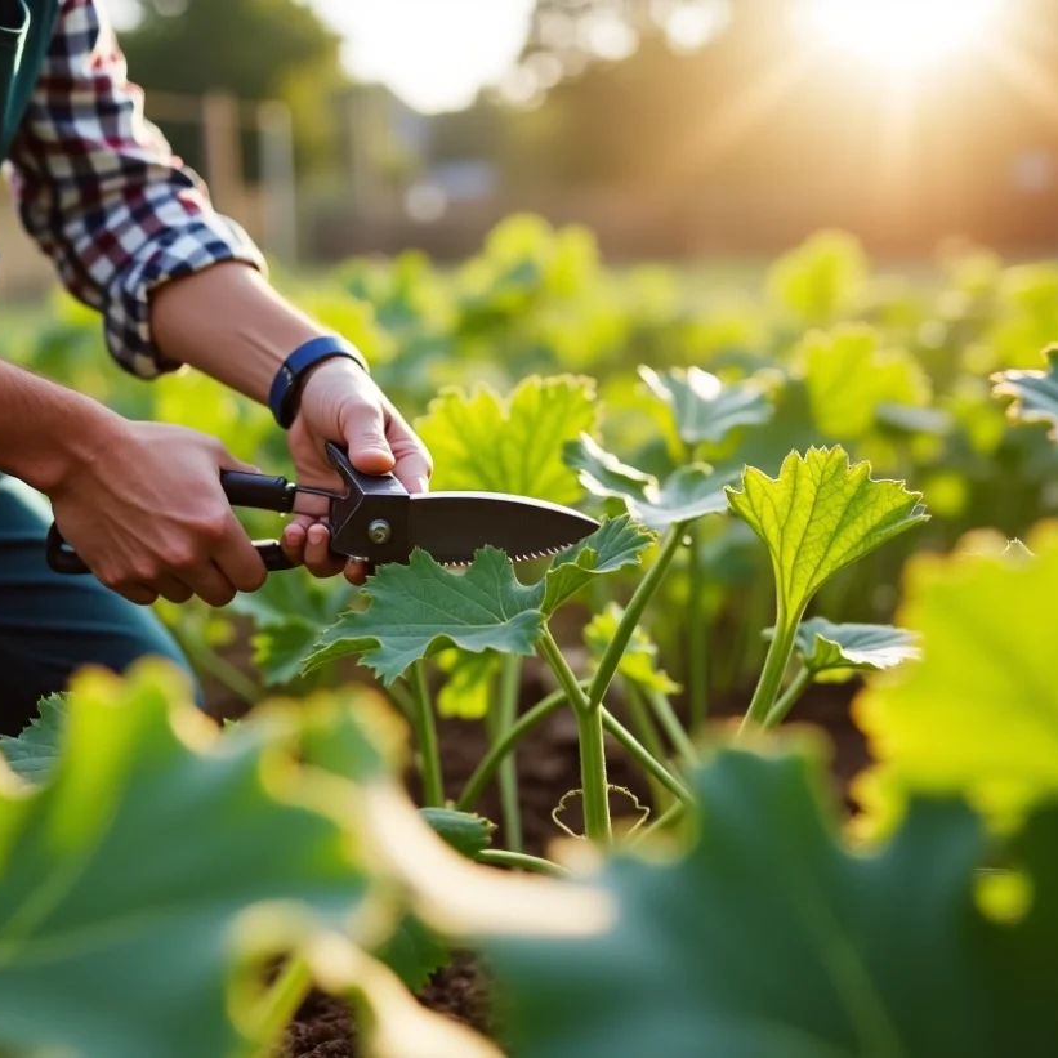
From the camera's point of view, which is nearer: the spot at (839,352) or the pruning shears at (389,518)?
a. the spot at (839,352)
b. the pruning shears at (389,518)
b
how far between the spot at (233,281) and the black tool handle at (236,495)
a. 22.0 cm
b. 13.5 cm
a
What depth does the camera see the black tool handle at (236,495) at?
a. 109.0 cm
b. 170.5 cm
a
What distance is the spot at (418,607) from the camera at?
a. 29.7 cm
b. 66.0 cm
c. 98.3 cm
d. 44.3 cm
c
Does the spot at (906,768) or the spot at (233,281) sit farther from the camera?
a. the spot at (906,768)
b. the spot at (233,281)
b
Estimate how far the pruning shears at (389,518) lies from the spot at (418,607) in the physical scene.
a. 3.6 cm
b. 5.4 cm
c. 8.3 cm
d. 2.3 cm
c
